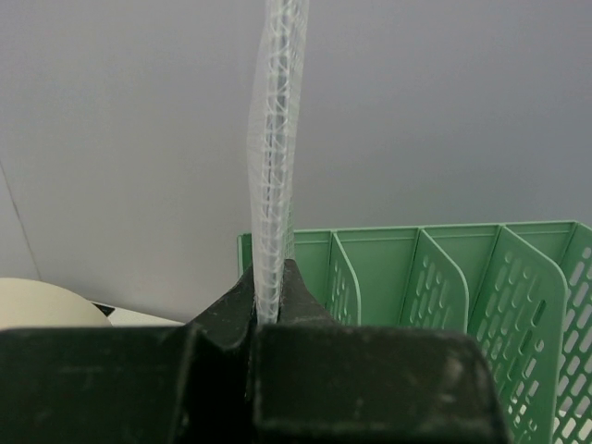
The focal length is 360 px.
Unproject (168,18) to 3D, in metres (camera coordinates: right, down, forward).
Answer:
(-0.128, -0.221, 0.382)

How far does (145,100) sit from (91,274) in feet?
1.09

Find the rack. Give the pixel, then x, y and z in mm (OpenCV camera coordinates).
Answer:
(444, 278), at (124, 43, 289)

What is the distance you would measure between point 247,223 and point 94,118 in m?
0.24

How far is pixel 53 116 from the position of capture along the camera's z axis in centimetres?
47.8

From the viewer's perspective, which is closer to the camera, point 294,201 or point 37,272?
point 294,201

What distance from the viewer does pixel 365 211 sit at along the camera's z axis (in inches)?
16.77

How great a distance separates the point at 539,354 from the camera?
11.72 inches

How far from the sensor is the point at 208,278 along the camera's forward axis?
54.0 cm

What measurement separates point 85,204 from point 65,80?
0.17 meters

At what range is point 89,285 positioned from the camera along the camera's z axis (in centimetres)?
62.3

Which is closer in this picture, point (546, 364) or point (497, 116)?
point (546, 364)

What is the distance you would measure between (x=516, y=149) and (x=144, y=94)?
0.41 m

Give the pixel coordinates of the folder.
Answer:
(275, 166)

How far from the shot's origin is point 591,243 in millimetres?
330

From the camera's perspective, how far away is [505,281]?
332mm

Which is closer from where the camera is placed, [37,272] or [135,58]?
[135,58]

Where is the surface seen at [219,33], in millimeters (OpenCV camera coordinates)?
(-73, -201, 377)

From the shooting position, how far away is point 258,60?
1.250ft
